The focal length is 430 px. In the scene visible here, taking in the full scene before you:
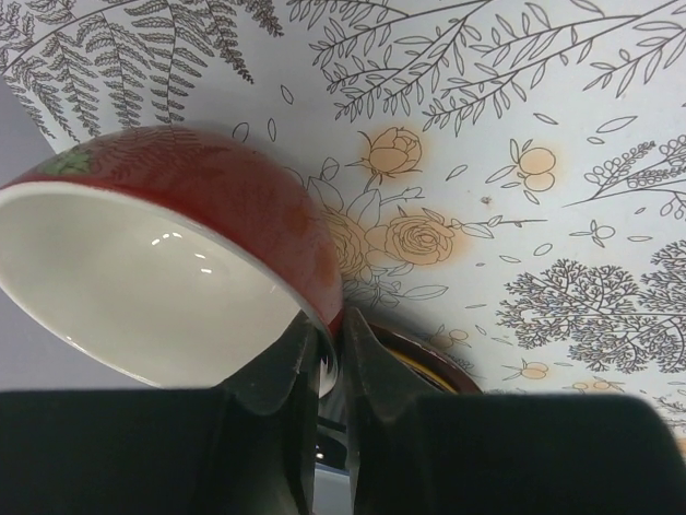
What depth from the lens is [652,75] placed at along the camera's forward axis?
109 mm

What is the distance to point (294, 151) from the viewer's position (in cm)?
15.4

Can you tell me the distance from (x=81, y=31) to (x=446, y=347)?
0.650 feet

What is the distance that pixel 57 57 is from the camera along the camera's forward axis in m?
0.152

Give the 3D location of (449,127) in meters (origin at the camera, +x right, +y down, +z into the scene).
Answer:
(0.033, -0.040, 0.133)

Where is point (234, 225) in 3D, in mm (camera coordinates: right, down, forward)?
(-25, -7, 99)

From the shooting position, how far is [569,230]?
0.147m

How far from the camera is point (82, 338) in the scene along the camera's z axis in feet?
0.518

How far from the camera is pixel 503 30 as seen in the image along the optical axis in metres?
0.110

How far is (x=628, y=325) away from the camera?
171 millimetres

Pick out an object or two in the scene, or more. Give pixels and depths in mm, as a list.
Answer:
- dark red bowl [213,205]: 99 mm

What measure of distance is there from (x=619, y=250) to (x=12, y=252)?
0.646 feet

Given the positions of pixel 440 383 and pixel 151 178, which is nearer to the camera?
pixel 151 178

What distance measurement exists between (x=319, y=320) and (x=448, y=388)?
9.5 cm

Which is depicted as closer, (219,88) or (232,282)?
(219,88)

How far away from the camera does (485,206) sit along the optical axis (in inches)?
5.88

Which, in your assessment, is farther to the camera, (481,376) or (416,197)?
(481,376)

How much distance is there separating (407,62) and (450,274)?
88mm
